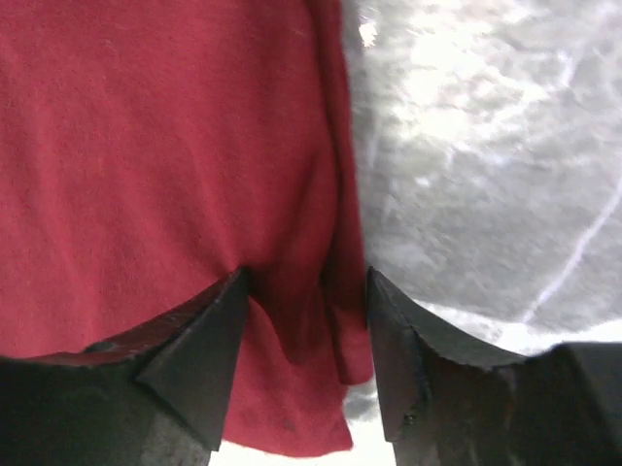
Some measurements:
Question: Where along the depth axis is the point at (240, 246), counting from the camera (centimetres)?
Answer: 13.6 cm

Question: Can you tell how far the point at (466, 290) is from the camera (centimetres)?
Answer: 14.2 cm

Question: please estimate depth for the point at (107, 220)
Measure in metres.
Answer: 0.152 m

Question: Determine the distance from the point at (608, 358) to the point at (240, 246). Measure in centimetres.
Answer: 11.7 cm

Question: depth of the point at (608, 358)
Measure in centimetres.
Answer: 3.3 cm

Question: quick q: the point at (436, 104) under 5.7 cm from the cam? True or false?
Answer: false

